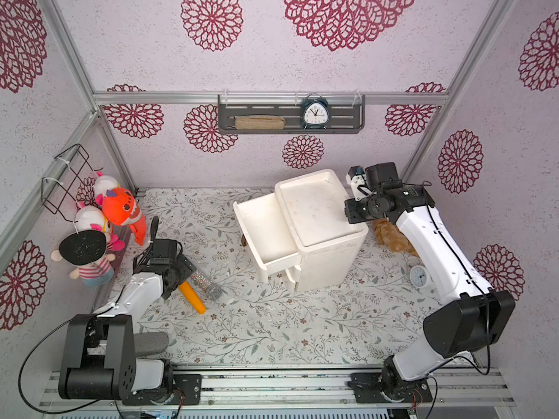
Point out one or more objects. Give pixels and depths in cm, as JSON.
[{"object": "green alarm clock", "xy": [315, 112], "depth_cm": 91.5}, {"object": "pink white plush doll", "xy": [92, 218], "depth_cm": 87.4}, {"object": "black haired plush doll", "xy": [85, 249], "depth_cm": 77.7}, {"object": "red orange plush fish", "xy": [120, 208], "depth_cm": 91.1}, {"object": "black wire basket", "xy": [61, 193], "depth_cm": 77.3}]
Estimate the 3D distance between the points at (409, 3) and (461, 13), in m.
0.155
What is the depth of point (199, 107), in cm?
99.7
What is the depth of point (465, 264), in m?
0.469
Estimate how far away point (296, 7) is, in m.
0.766
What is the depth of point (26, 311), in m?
0.701
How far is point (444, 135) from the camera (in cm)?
101.4
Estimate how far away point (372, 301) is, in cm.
91.8
